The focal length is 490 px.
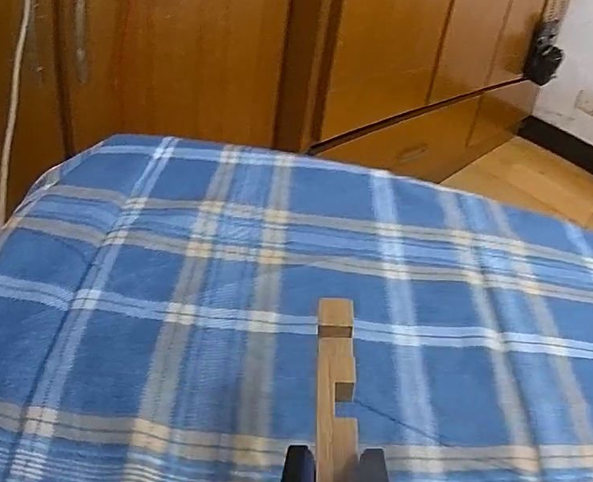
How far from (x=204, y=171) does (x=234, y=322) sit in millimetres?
137

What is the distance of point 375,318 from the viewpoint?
228mm

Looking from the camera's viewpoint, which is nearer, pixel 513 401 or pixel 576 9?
pixel 513 401

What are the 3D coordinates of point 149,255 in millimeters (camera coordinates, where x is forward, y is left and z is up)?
(246, 76, -6)

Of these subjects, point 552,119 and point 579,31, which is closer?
point 579,31

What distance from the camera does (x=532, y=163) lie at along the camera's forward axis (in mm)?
1855

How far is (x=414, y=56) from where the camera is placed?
948mm

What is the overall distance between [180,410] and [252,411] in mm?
28

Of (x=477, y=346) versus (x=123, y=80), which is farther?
(x=123, y=80)

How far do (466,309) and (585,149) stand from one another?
2072mm

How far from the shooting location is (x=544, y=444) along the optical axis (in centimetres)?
17.7

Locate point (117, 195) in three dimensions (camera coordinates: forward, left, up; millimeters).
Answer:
(287, 110, 31)

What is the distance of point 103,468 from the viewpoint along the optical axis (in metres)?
0.151

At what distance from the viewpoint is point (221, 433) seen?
6.67 inches

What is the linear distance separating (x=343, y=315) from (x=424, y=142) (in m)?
1.131

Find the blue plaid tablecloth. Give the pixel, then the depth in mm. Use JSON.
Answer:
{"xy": [110, 383], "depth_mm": 181}

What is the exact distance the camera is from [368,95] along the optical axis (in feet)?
2.935

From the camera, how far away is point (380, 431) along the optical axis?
0.581ft
